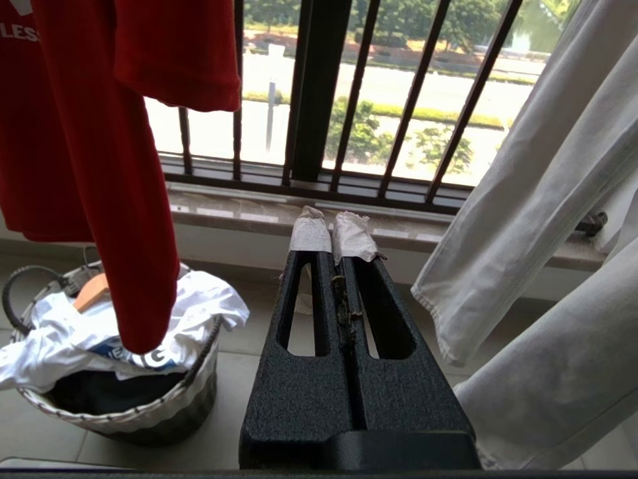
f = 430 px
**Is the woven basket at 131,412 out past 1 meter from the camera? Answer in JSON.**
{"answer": false}

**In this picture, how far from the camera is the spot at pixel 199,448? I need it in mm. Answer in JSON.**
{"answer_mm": 943}

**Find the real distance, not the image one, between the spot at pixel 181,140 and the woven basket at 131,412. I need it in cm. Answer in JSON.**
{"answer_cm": 67.8}

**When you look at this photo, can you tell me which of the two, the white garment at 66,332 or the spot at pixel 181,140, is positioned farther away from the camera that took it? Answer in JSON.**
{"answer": "spot at pixel 181,140"}

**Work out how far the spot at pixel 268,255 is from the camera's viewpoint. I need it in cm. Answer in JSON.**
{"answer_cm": 118.7}

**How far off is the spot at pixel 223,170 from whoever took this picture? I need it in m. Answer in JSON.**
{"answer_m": 1.121}

